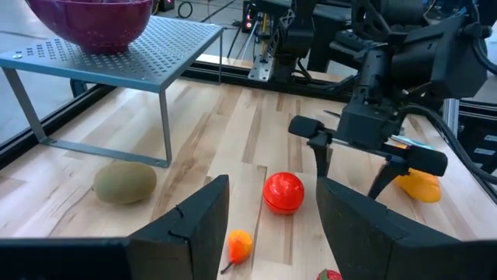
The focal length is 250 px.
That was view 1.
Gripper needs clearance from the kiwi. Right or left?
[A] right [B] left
A
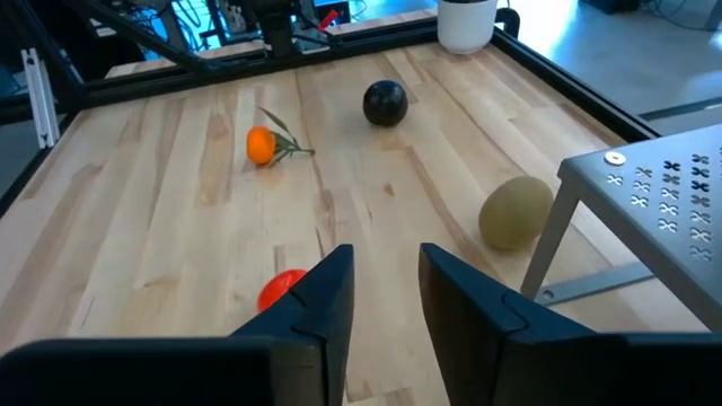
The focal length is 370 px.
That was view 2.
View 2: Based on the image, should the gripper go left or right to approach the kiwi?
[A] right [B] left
A
